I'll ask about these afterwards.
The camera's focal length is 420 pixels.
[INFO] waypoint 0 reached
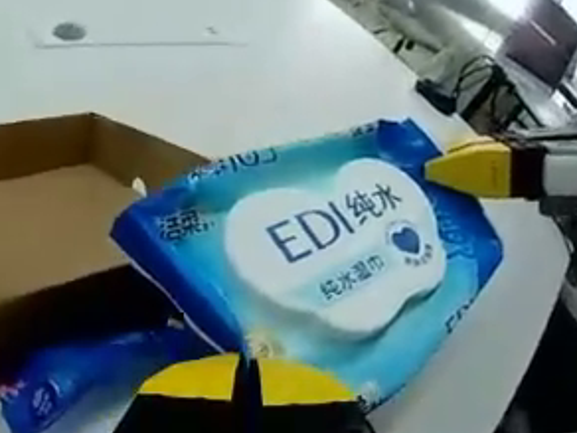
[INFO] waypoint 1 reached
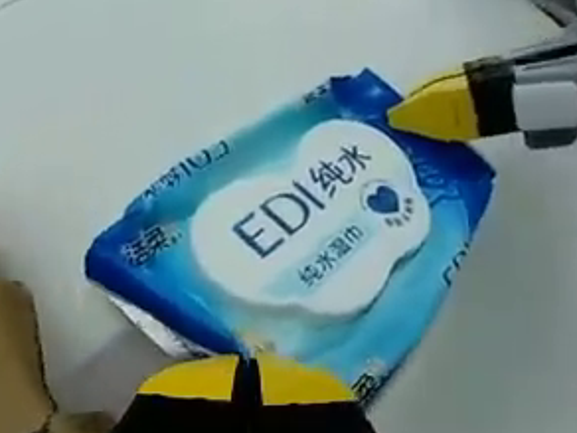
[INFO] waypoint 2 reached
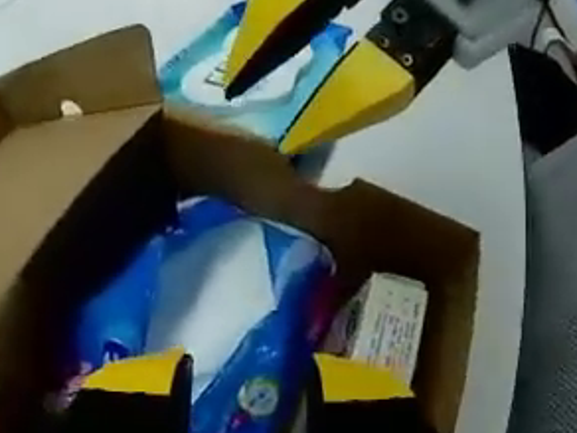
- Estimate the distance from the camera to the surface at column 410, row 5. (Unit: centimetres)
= 11.4
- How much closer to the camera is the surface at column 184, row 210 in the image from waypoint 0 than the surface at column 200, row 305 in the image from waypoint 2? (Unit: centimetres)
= 2.6
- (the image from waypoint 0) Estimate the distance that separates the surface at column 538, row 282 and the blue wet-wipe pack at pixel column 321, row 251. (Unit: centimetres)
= 52.7
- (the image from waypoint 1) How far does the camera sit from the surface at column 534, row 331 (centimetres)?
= 24.0
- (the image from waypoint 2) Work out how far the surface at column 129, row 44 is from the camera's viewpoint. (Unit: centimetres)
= 17.0
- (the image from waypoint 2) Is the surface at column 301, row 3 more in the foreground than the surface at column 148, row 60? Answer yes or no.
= Yes
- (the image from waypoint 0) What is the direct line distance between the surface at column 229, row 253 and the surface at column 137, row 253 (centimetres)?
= 3.1
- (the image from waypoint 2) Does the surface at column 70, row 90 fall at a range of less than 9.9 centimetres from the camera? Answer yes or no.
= No
